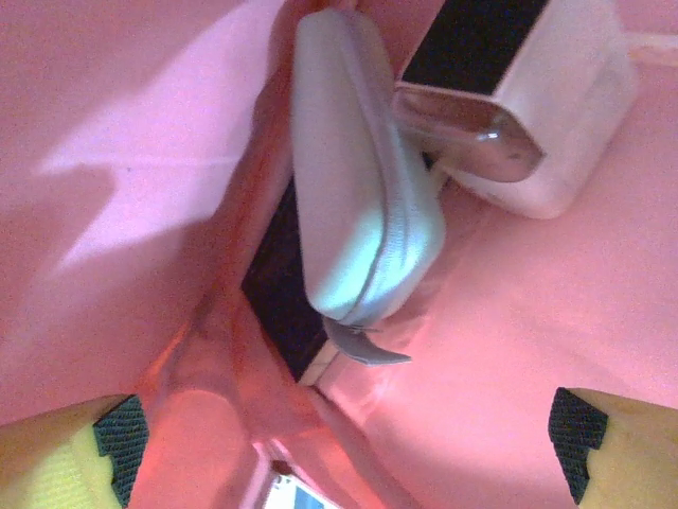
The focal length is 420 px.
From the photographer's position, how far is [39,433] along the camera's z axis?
0.072 meters

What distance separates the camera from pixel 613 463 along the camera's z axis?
0.074 metres

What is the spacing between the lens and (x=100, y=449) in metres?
0.078

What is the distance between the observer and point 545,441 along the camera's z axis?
210 mm

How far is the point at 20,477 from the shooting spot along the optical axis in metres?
0.060

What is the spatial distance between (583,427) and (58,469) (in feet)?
0.315

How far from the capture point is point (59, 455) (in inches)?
2.65

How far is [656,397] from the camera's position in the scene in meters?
0.182

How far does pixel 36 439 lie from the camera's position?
7.0cm

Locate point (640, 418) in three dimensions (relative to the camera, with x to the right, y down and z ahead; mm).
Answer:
(54, 29, 74)

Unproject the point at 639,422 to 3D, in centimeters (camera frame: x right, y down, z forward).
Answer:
(5.2, 3.0, 7.2)

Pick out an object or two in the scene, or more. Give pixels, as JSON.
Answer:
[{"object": "grey zip case", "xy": [360, 202]}]
